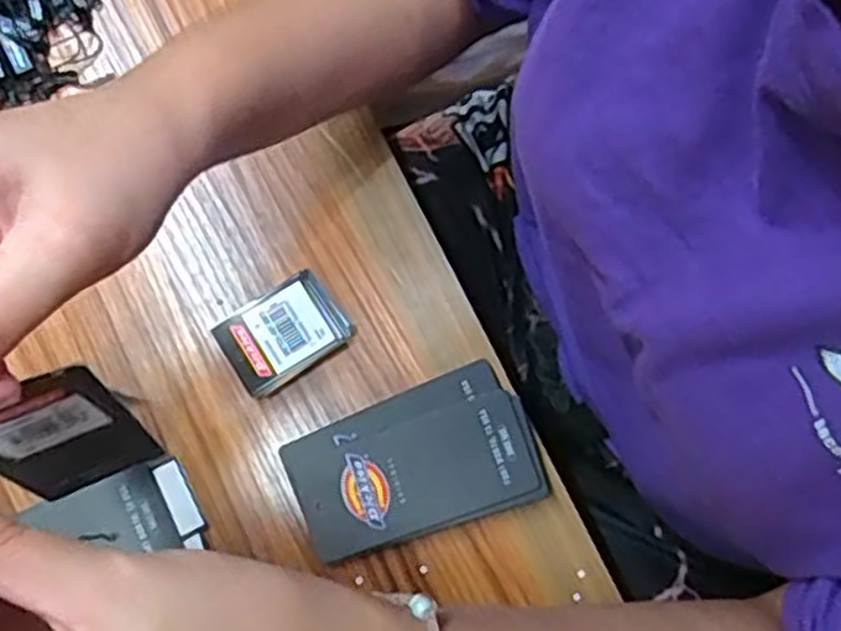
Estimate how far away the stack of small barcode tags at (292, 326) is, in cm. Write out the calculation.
Edges: (232, 366), (334, 299)
Real size ≈ 6.0 cm
Apparent size = √((334 - 232)² + (366 - 299)²) = 122 px
Focal length ≈ 850 px
Depth = focal length · real size / apparent size = 850 · 6.0 / 122 = 41.8 cm
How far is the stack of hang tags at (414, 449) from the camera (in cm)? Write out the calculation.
Edges: (300, 508), (529, 422)
Real size ≈ 11.6 cm
Apparent size = √((529 - 300)² + (508 - 422)²) = 245 px
Depth = focal length · real size / apparent size = 850 · 11.6 / 245 = 40.2 cm
